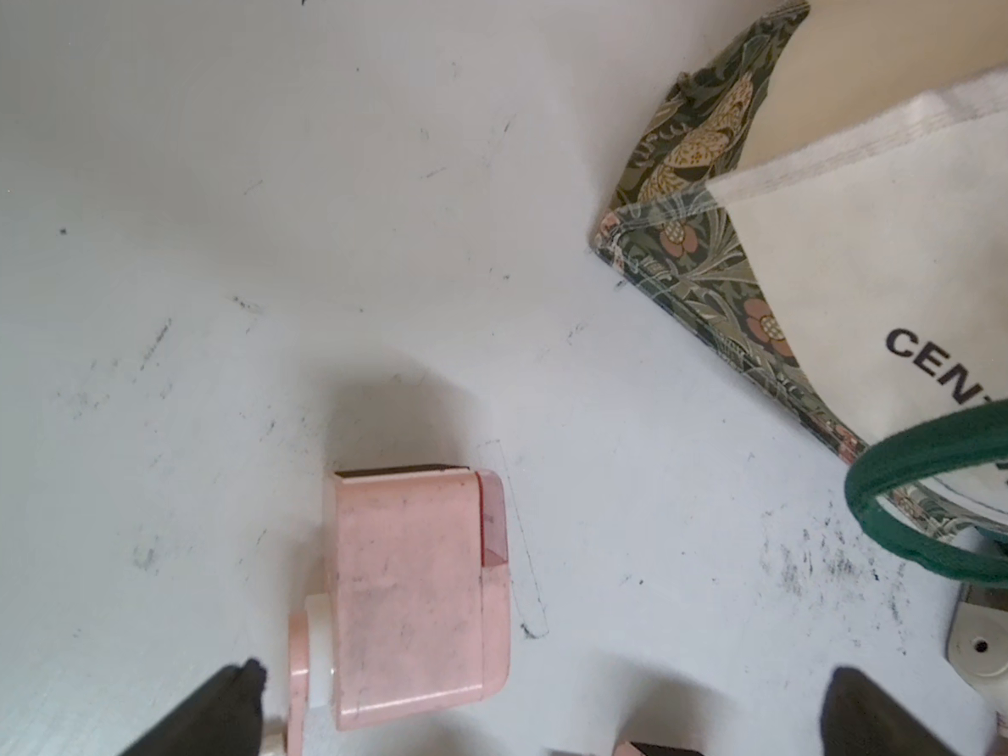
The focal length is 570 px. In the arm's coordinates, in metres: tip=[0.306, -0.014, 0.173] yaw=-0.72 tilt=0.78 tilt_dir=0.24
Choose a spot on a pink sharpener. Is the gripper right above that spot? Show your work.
Pink sharpener: pixel (418, 600)
Where the gripper would land: (382, 584)
Error right in the picture ≈ 0.012 m
Error up in the picture ≈ -0.006 m
Picture right, in the arm's axes = (cos(yaw), sin(yaw)) = (cos(-0.72), sin(-0.72)) = (0.752, -0.659)
Picture up, in the arm's axes = (-sin(yaw), cos(yaw)) = (0.659, 0.752)
Move = error right · picture right + error up · picture up = 0.012 · (0.752, -0.659) + (-0.006) · (0.659, 0.752) = (0.005, -0.012) m
Target = tip + move = (0.306, -0.014) + (0.005, -0.012) = (0.311, -0.026) m
Length of the move = √(0.005² + (-0.012)²) = 0.013 m
Lined up (within 0.02 m)? 0.013 < 0.02, so yes
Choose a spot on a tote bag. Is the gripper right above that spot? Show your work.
Tote bag: pixel (1006, 266)
Where the gripper would land: (382, 584)
Error right in the picture ≈ 0.150 m
Error up in the picture ≈ 0.090 m
Picture right, in the arm's axes = (cos(yaw), sin(yaw)) = (cos(-0.72), sin(-0.72)) = (0.752, -0.659)
Picture up, in the arm's axes = (-sin(yaw), cos(yaw)) = (0.659, 0.752)
Move = error right · picture right + error up · picture up = 0.150 · (0.752, -0.659) + 0.090 · (0.659, 0.752) = (0.172, -0.031) m
Target = tip + move = (0.306, -0.014) + (0.172, -0.031) = (0.478, -0.045) m
Length of the move = √(0.172² + (-0.031)²) = 0.175 m
Lined up (within 0.02 m)? 0.175 ≥ 0.02, so no
